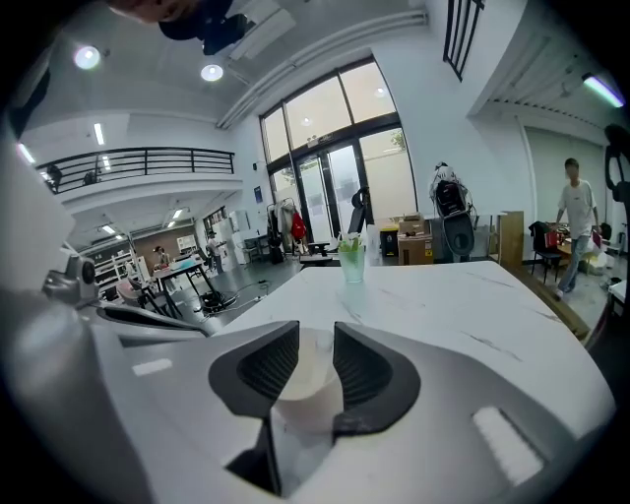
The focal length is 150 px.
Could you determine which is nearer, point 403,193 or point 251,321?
point 251,321

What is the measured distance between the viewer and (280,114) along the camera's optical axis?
3.124 meters

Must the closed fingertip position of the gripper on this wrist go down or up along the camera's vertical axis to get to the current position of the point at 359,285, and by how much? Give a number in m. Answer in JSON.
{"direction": "down", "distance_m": 0.046}

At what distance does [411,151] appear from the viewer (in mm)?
1920

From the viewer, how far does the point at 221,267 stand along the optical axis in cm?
424.8

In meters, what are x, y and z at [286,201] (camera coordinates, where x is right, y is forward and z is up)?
(-0.696, 3.401, 1.165)

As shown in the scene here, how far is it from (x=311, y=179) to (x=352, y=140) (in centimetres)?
125.8

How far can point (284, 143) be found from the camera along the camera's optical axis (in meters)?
3.314

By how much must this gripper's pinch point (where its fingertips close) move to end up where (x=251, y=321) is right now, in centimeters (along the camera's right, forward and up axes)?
(-15.2, 22.2, -12.2)

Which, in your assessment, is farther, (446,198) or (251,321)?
(446,198)

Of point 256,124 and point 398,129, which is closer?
point 398,129

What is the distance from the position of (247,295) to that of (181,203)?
4346mm

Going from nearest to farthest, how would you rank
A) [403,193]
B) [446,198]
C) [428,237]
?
[446,198] → [428,237] → [403,193]

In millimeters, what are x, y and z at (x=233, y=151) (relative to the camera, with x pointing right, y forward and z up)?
(-2608, 3841, 3142)

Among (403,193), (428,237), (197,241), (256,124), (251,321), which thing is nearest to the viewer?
(251,321)

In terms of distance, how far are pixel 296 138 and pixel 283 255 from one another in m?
3.044

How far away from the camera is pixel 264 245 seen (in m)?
4.060

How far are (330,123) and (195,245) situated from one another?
777.2 centimetres

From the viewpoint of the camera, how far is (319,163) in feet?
10.075

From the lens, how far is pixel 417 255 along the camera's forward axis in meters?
1.817

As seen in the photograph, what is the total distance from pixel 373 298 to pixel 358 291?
1.98 inches

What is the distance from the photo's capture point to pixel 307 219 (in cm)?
367.0

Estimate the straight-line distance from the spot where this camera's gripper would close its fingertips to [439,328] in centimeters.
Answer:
24.4

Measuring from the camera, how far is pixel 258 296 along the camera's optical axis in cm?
205.3

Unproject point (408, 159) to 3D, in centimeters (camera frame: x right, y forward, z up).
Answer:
(164.4, 217.7, 162.0)

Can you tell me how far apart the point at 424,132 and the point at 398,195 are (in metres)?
1.191

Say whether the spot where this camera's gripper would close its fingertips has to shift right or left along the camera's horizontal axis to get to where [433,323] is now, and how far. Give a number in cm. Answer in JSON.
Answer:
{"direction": "right", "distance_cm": 21.2}
